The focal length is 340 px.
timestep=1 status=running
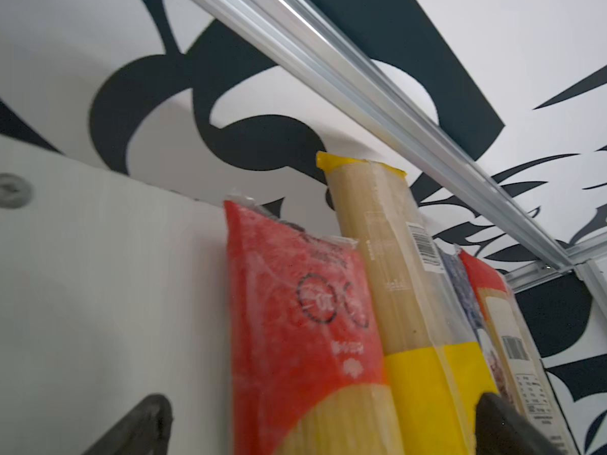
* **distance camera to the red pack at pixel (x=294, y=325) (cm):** 12.7
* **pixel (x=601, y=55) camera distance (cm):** 28.1
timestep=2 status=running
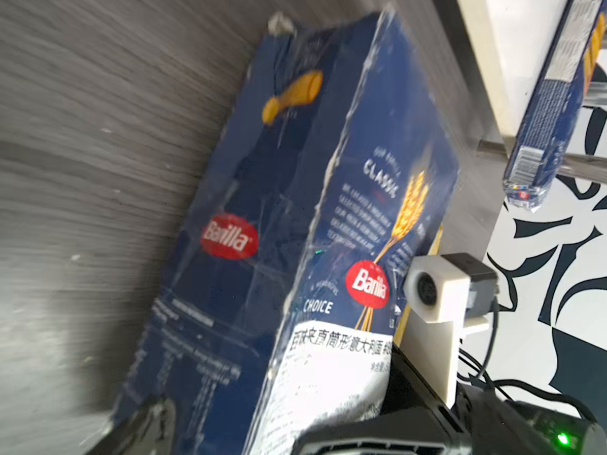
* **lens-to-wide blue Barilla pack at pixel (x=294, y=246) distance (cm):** 12.8
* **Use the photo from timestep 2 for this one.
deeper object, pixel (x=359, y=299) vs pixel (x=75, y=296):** pixel (x=359, y=299)
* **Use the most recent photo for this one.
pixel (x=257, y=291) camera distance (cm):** 13.2
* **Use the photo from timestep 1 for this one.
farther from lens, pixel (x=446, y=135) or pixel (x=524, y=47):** pixel (x=446, y=135)
